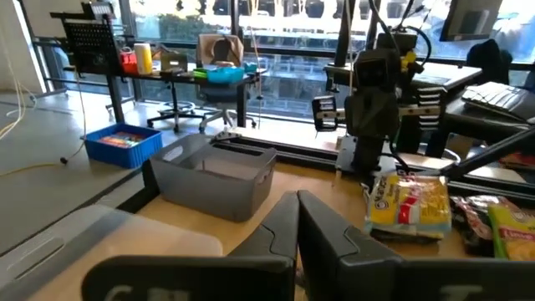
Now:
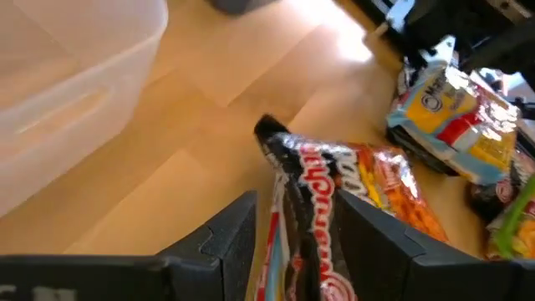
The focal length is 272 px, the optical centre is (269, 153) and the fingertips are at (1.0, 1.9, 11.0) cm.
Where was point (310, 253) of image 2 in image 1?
out of view
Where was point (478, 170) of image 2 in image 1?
[437, 229]
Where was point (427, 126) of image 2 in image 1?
[388, 220]
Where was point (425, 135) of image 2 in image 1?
[391, 225]
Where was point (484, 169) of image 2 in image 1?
[439, 226]
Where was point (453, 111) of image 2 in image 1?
[397, 202]
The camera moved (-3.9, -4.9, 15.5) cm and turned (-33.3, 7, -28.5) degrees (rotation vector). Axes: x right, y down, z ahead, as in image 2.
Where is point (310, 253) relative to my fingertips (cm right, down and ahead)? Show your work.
Same point in image 1: out of view, so can't triangulate
Depth by eye ≈ 13.5 cm
Right of the camera = (x − centre x) × depth ÷ focal length = (310 − 269) × 13.5 ÷ 272 = 2.0 cm
Down from the camera = (y − centre y) × depth ÷ focal length = (253 − 153) × 13.5 ÷ 272 = 5.0 cm
Offset = (right, down, depth) − fingertips = (2.0, 5.0, 13.5) − (1.0, 1.9, 11.0) = (1.0, 3.1, 2.5) cm
Between the fingers? no
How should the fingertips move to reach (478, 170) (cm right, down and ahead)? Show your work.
Same point in image 1: (437, 229)
Lens distortion: small
Corrected for the turn = (437, 229) rotated by (33.3, -7, 28.5) degrees = (374, 130)
Shift in x = 374 − 478 = -104 px
Pixels from centre = 374 − 269 = 105 px
Depth = (focal length × move right − pixels from centre × move ahead) ÷ shift = (272 × (-3.9) − 105 × 15.5) ÷ (-104) = (-1060.8 − 1627.5) ÷ (-104) = -2688.3 ÷ (-104) = 25.8 cm
Right of the camera ≈ 20.1 cm
Down from the camera ≈ 1.7 cm
Offset = (right, down, depth) − fingertips = (20.1, 1.7, 25.8) − (1.0, 1.9, 11.0) = (19.1, -0.2, 14.8) cm
Between the fingers? no
